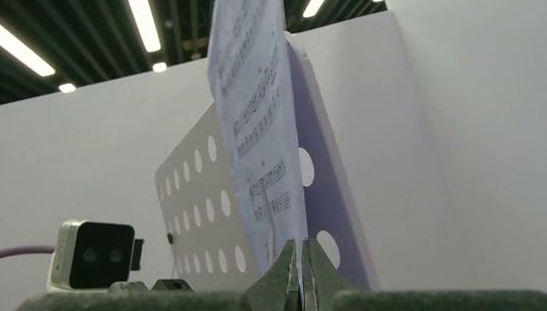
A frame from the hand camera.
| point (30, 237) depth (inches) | 32 |
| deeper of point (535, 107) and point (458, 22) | point (458, 22) |
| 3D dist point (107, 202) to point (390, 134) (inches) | 22 |
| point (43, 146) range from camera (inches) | 32 |
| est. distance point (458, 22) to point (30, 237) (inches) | 32 |
